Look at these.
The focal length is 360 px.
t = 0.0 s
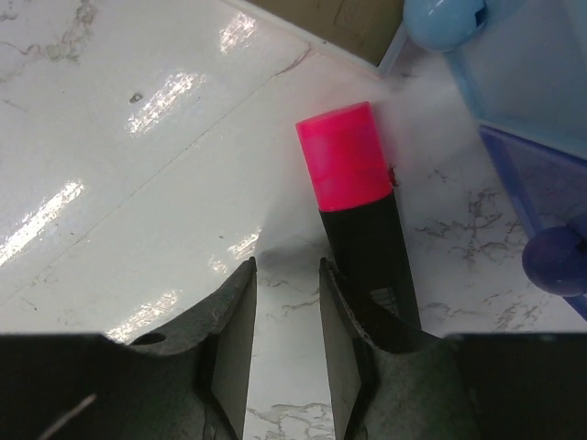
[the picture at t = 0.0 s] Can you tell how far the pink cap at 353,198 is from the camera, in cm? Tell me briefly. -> Around 12.3 centimeters.
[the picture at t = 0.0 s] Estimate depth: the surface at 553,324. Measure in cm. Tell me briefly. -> It's roughly 14.6 centimeters from the lens.
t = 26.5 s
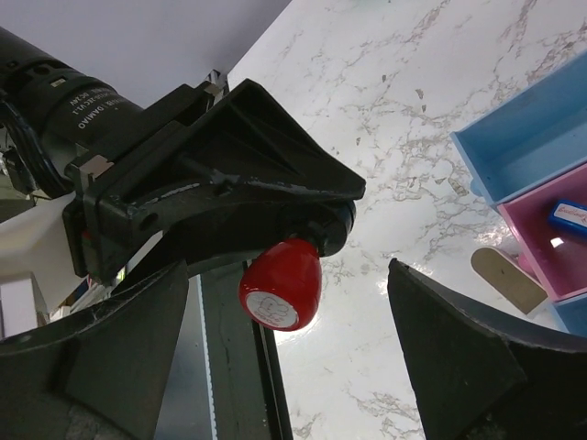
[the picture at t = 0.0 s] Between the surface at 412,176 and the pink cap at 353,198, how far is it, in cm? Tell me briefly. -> My estimate is 2.8 centimeters.
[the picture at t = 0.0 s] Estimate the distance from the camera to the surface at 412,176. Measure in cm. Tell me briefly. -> It's roughly 13.4 centimeters from the lens.
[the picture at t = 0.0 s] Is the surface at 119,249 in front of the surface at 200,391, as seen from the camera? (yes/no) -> no
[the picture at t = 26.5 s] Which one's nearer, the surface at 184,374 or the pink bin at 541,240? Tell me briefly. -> The pink bin at 541,240 is closest.
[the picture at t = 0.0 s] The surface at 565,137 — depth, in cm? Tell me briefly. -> Its depth is about 7.3 centimeters.
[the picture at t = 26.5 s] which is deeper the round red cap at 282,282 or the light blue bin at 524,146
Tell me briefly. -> It would be the light blue bin.
